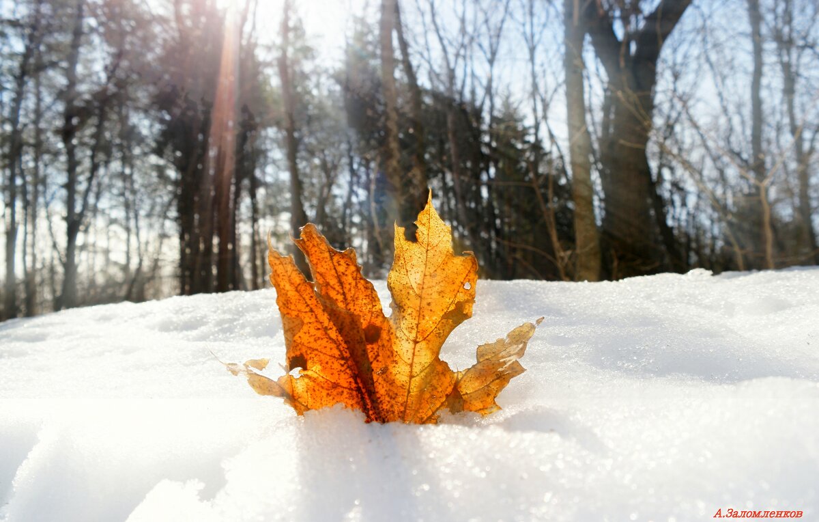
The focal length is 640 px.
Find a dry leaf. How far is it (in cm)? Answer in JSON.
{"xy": [378, 341], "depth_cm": 24.8}
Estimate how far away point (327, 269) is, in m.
0.25
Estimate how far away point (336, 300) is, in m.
0.25
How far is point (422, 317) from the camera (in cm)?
24.9
